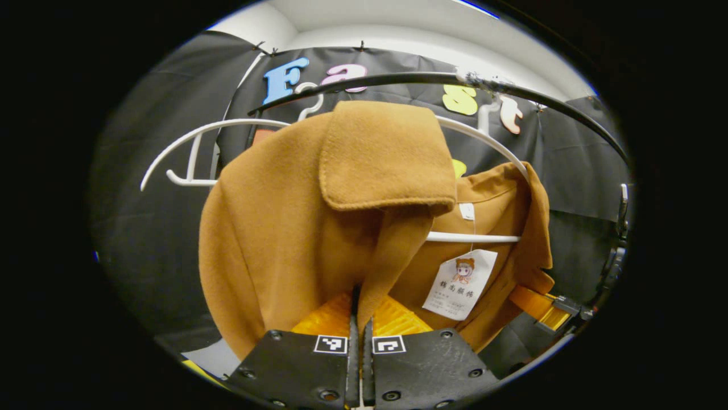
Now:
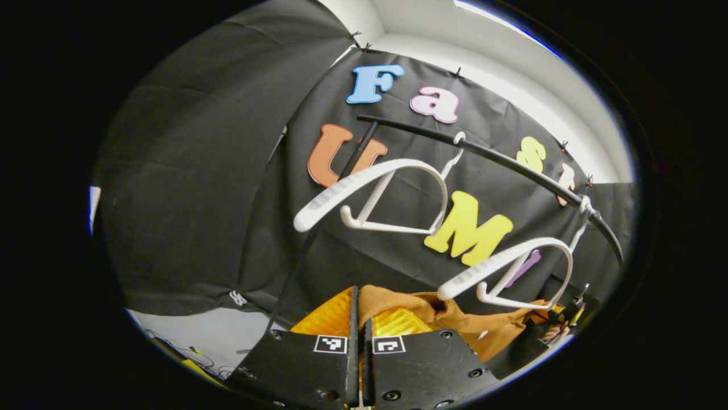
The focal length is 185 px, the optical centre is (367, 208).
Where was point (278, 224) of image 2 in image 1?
hidden
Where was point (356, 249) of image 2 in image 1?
hidden
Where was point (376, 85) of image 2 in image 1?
[286, 81]
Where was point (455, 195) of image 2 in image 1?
hidden
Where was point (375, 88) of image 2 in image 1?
[285, 84]
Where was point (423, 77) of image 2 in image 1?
[329, 60]
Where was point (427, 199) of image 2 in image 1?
hidden
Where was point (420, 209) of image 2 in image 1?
hidden
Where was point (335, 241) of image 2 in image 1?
hidden
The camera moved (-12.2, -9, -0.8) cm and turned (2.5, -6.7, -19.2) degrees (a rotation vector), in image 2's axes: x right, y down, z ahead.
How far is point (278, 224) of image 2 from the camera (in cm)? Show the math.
In image 1: hidden, so can't triangulate
Depth: about 80.1 cm
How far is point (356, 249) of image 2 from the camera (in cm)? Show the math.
In image 1: hidden, so can't triangulate
Depth: about 72.5 cm
